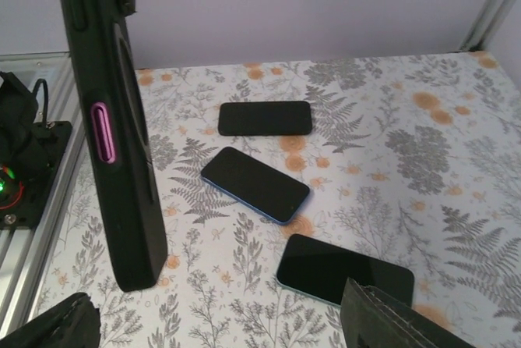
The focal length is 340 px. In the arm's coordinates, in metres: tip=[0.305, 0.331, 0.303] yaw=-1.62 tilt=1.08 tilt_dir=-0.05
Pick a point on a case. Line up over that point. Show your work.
Case: at (118, 148)
Where the gripper would land: below the picture
Offset right in the picture ≈ -0.032 m
Offset up in the picture ≈ 0.040 m
Picture right, in the arm's axes = (cos(yaw), sin(yaw)) = (cos(-1.62), sin(-1.62)) = (-0.049, -0.999)
Picture up, in the arm's axes = (-sin(yaw), cos(yaw)) = (0.999, -0.049)
Move = offset right × picture right + offset up × picture up = -0.032 × (-0.049, -0.999) + 0.040 × (0.999, -0.049) = (0.042, 0.030) m
New position = tip + move = (0.305, 0.331) + (0.042, 0.030) = (0.347, 0.361) m
Length of the move = √(0.042² + 0.030²) = 0.052 m
Lined up already (within 0.02 m)? 0.052 ≥ 0.02, so no
